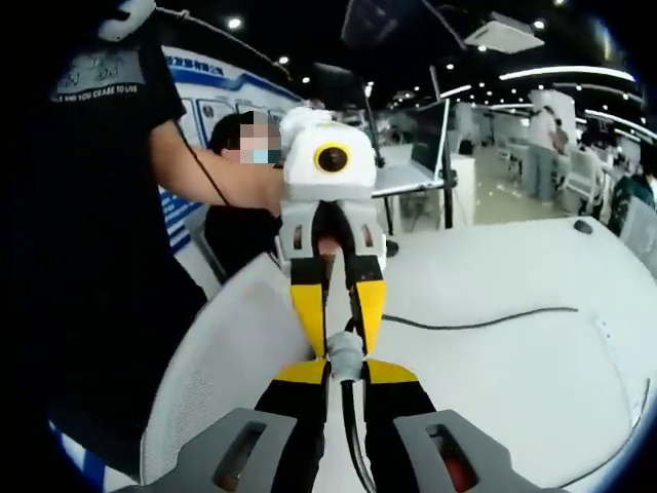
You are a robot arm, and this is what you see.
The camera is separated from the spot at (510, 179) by 2.971 m.
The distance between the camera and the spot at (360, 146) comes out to 0.149 m.
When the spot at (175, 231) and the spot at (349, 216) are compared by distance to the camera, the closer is the spot at (349, 216).
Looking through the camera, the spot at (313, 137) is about 0.140 m away.
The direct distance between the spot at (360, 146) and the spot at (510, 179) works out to 4.517 m.
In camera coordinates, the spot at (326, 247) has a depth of 0.213 m.
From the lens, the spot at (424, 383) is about 0.254 m away.
